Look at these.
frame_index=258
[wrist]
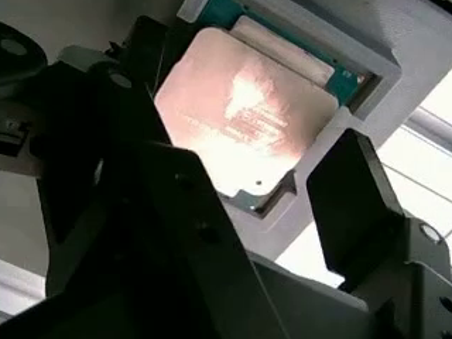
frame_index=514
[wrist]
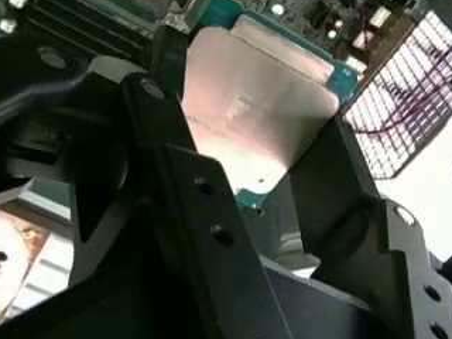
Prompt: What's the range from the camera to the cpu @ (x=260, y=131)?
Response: 14.7 centimetres

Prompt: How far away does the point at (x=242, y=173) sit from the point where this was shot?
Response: 15.6 centimetres

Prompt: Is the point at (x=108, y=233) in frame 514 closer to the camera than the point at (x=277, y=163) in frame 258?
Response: Yes

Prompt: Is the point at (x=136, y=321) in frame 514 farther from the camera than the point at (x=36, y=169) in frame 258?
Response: No

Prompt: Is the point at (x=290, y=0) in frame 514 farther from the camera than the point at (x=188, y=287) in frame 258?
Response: Yes

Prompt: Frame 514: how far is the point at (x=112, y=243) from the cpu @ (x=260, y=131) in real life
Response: 6.5 centimetres

